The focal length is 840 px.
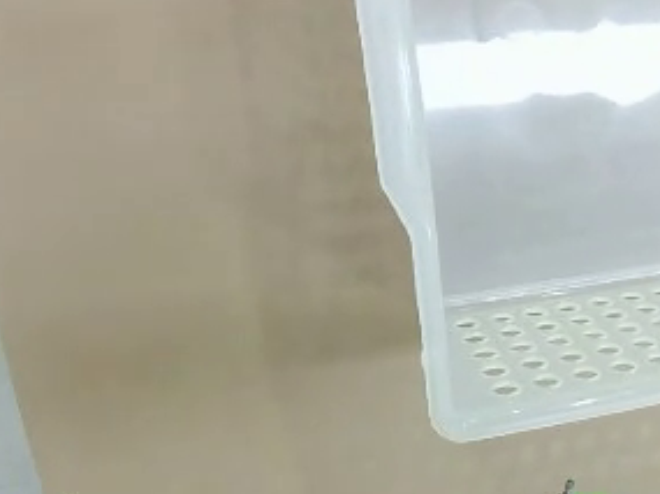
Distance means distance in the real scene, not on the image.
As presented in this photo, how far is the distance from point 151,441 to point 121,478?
0.064ft

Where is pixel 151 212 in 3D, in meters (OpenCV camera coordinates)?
(-0.059, -0.012, 0.273)

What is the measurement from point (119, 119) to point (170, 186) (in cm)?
2.8

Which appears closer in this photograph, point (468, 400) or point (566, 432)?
point (468, 400)

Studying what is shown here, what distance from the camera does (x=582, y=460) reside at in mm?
307

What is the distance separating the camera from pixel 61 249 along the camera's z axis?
27.3 cm

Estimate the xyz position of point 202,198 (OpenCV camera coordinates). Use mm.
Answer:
(-42, -16, 273)

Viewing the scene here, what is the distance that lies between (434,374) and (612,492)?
140mm

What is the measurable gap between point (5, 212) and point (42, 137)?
29mm

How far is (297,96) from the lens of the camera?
26.9cm

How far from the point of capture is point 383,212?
0.279 m

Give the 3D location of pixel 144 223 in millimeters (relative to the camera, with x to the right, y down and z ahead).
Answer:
(-61, -8, 274)

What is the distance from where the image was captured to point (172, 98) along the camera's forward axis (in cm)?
26.5

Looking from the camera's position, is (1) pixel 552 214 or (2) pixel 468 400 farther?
(1) pixel 552 214

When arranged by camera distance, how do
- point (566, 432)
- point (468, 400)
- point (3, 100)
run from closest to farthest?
1. point (468, 400)
2. point (3, 100)
3. point (566, 432)

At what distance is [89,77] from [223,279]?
0.080 meters

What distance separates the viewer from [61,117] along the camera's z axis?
0.264 meters

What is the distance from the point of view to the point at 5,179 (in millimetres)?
266

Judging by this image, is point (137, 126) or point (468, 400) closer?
point (468, 400)

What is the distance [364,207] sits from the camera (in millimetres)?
279

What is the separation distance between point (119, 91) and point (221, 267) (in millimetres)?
67

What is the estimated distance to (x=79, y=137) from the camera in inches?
10.46

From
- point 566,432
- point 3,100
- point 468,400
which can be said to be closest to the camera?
point 468,400
